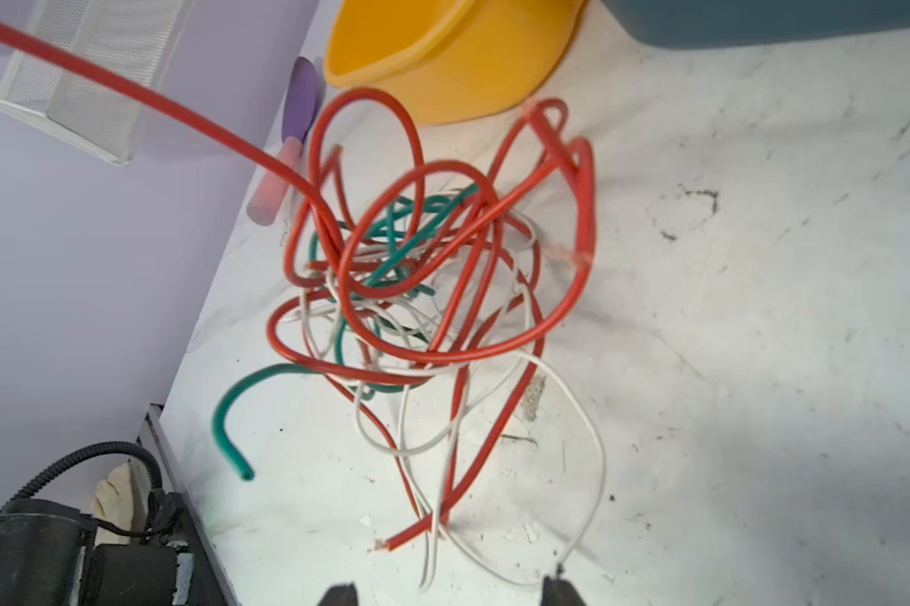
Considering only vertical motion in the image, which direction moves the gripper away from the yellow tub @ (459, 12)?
Down.
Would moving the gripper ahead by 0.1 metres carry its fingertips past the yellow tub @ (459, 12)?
Nope.
